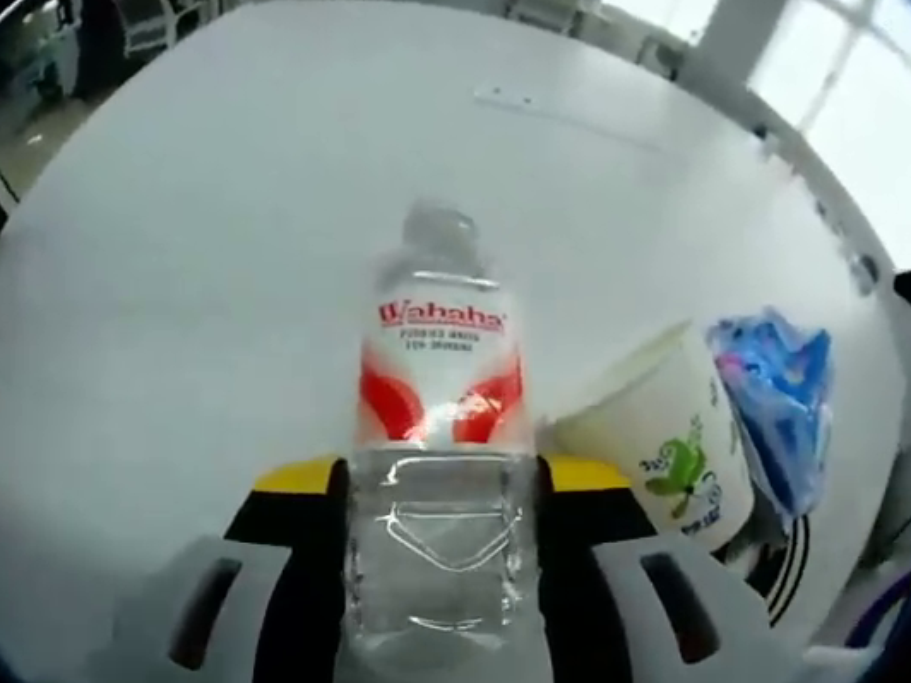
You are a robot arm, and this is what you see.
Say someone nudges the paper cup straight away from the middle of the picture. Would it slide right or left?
Right.
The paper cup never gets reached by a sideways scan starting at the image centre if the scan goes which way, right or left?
Left.
